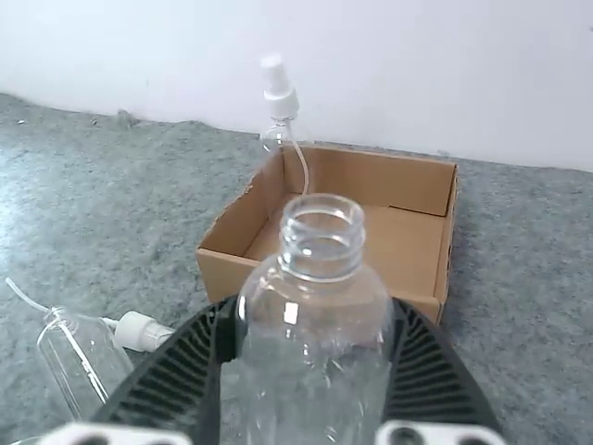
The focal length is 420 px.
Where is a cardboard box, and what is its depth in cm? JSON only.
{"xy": [404, 195], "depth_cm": 37.6}
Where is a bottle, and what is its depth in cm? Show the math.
Pixel: (316, 308)
Edges: (237, 319), (392, 319)
Span in pixels = 392 - 237 = 155 px
Actual span ≈ 4.3 cm
Depth = focal length * actual span / span in pixels = 420 * 4.3 / 155 = 11.7 cm
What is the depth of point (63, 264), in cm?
35.7
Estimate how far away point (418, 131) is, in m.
0.453
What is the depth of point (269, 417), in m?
0.122
